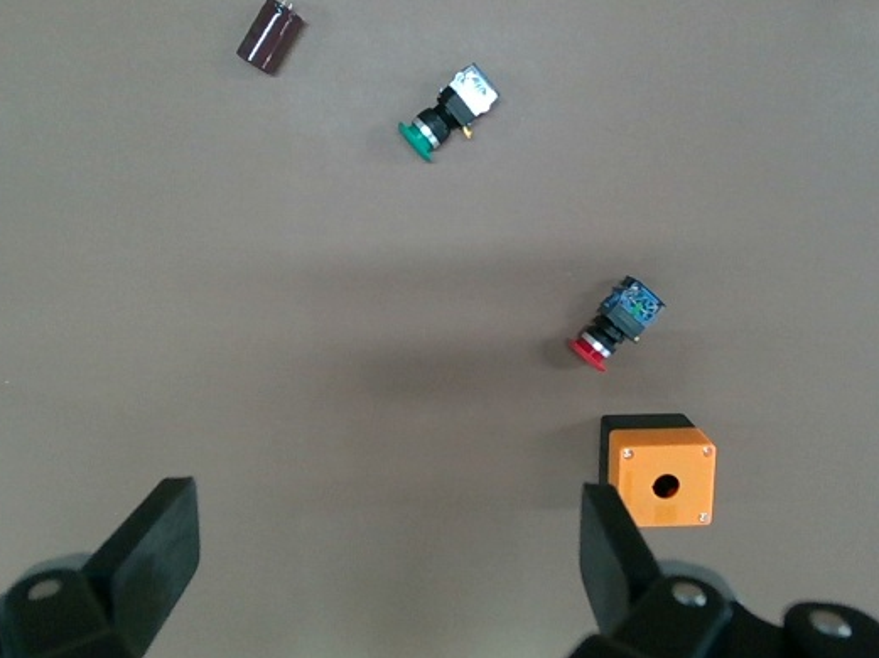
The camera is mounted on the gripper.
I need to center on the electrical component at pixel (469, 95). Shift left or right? right
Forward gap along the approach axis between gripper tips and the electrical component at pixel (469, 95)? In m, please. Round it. about 0.36 meters
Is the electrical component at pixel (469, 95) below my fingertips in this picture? no
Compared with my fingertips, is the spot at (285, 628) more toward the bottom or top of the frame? bottom
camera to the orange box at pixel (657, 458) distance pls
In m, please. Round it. about 0.52 meters
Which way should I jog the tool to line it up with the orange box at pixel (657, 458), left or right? right
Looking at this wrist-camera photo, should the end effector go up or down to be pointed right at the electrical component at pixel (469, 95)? up
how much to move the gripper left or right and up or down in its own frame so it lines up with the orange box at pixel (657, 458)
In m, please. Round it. 0.19 meters to the right and 0.14 meters down
